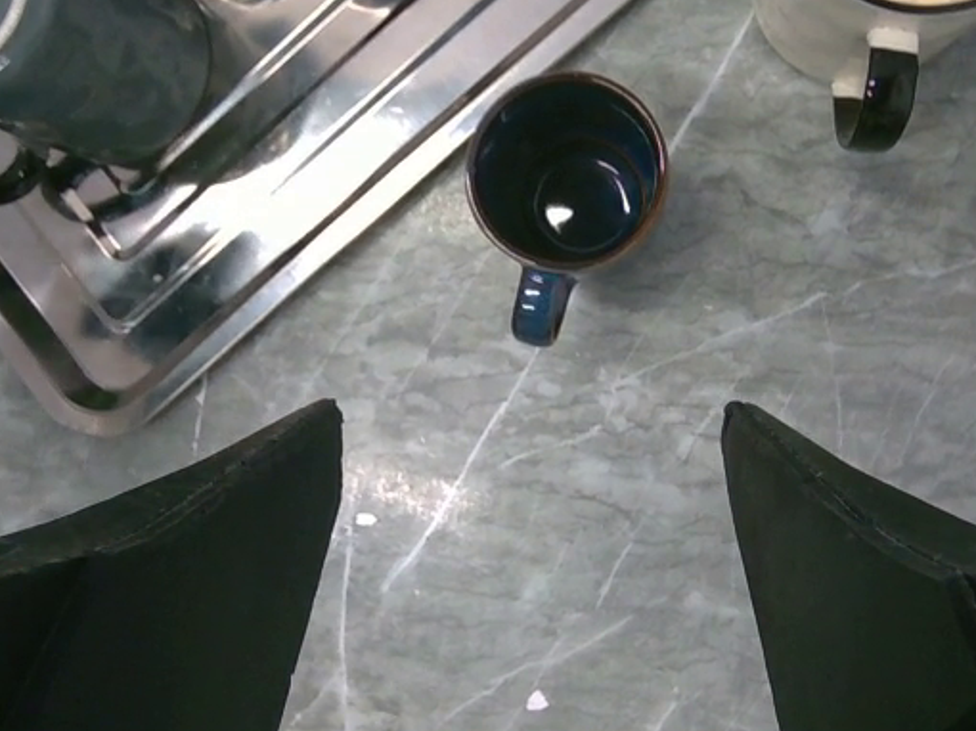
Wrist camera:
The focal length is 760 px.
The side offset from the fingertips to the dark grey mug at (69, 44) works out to 16.8 centimetres to the left.
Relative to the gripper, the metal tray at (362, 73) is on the left.
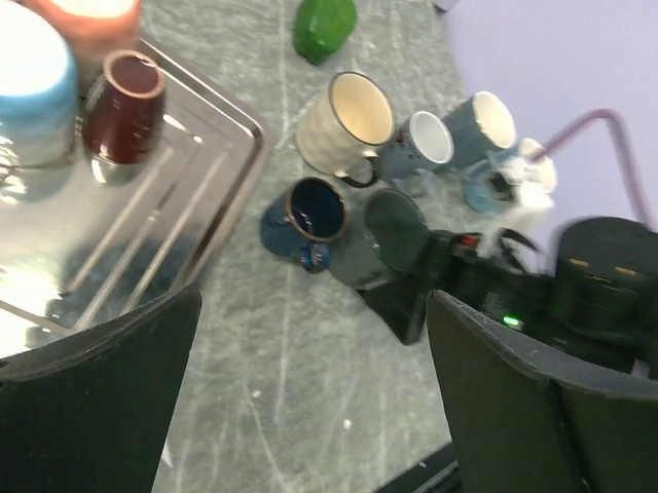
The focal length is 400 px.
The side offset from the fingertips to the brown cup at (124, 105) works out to 15.1 centimetres to the left.
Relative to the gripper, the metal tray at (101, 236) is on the left.
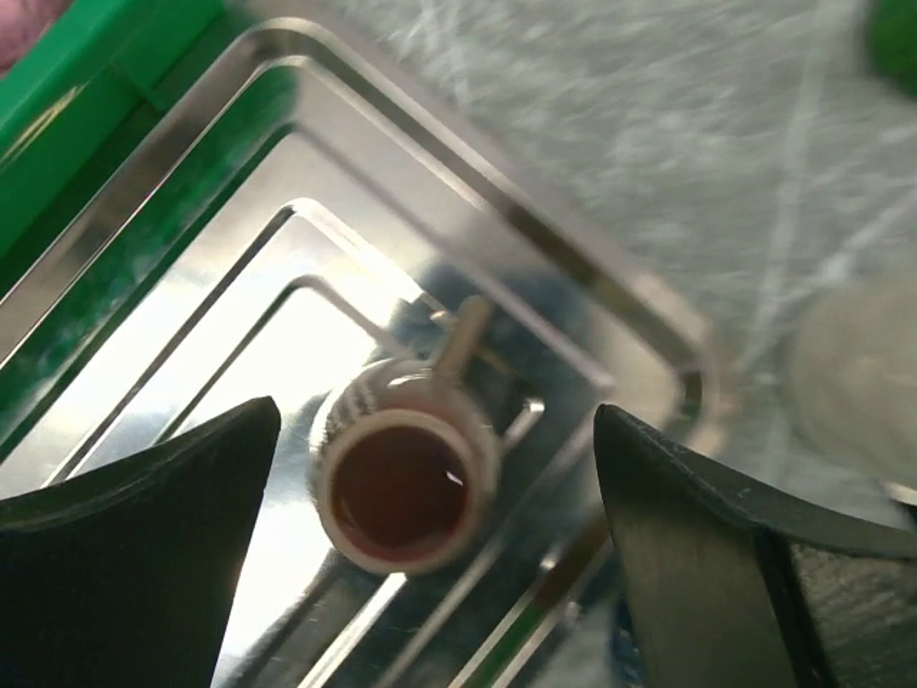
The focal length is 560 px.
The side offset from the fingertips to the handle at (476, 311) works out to 1.3 centimetres to the right.
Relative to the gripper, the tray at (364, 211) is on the left.
